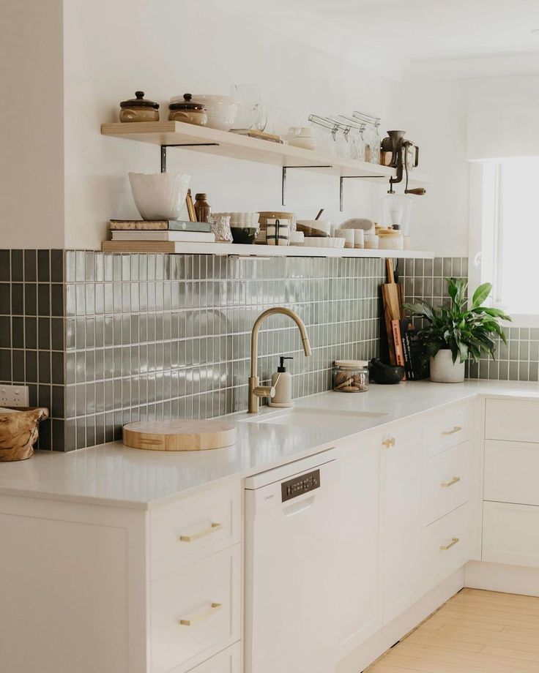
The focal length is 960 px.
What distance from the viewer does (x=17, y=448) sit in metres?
2.68

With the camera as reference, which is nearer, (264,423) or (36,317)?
(36,317)

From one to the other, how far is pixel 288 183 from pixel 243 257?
1.70 ft

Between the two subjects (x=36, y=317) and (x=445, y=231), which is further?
(x=445, y=231)

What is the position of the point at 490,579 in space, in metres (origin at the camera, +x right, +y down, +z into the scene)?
(1.05, 1.15, 4.54)

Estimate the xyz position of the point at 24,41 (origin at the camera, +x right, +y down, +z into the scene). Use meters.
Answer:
(-0.72, -0.87, 2.81)

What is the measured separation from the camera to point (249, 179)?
3.75 metres

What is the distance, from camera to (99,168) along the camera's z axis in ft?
9.61

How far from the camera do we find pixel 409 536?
3.79 metres

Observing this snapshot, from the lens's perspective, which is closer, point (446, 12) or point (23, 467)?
point (23, 467)

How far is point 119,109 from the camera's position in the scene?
9.85ft

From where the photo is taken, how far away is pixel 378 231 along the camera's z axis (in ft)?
14.0

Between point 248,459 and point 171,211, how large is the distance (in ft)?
2.59

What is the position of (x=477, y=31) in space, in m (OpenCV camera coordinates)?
(0.93, -1.36, 4.26)

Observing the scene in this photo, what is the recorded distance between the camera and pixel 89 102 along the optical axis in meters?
2.87

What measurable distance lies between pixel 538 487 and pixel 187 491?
2.47 metres

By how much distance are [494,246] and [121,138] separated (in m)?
2.63

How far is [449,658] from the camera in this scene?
3691mm

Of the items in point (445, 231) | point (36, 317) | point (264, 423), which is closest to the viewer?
point (36, 317)

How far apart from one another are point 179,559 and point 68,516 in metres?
0.29

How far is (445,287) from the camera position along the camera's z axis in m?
5.10

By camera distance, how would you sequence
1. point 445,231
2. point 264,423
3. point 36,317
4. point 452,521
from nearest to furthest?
point 36,317 < point 264,423 < point 452,521 < point 445,231

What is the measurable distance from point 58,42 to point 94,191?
0.44 meters
